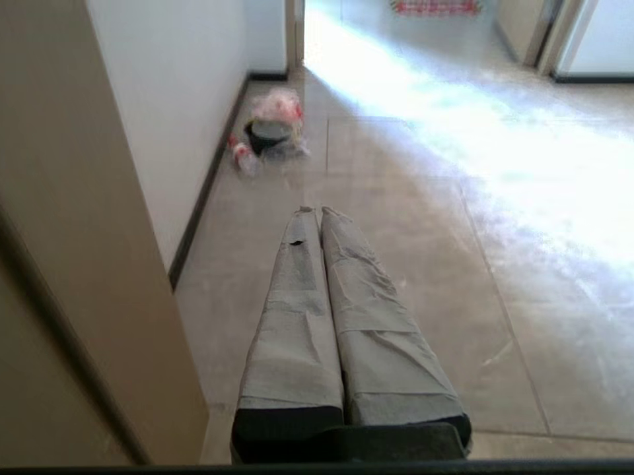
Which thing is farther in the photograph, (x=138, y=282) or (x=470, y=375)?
(x=470, y=375)

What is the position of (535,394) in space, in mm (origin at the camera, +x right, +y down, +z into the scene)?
(406, 293, 834)

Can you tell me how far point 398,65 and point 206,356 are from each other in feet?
5.831

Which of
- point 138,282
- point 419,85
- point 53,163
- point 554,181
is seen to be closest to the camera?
point 53,163

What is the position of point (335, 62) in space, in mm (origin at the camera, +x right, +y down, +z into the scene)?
(86, -870, 2167)

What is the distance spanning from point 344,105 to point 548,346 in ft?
3.979

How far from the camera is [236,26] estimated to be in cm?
162.3

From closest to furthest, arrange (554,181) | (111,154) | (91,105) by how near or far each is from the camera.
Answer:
(91,105) → (111,154) → (554,181)

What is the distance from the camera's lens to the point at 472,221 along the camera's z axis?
4.023ft

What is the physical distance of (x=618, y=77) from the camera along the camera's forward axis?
1.950m

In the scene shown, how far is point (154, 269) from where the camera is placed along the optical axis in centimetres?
47.4

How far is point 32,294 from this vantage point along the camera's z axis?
0.902 ft

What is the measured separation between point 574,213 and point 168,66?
1.139 meters

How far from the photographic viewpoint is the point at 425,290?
1.025m

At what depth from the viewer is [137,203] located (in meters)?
0.426

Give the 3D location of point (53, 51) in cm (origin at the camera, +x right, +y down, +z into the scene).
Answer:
(-17.7, -12.6, 27.7)

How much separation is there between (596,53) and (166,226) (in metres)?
1.903

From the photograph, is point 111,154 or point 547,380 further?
point 547,380

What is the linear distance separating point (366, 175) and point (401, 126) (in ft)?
1.217

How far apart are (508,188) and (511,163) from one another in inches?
5.97

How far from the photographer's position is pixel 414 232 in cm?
117.9

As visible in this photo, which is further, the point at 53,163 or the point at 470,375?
the point at 470,375

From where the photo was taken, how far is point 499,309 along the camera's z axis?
0.988m
